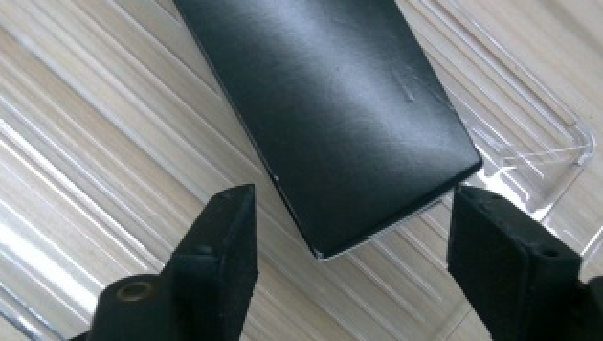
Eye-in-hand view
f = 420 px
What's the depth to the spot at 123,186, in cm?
15.5 centimetres

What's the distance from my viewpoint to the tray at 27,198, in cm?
15.3 centimetres

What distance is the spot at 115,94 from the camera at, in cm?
15.8 centimetres

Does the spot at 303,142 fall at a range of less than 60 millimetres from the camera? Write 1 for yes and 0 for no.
0

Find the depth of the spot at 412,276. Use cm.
15.9 centimetres

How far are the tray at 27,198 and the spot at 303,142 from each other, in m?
0.112 metres

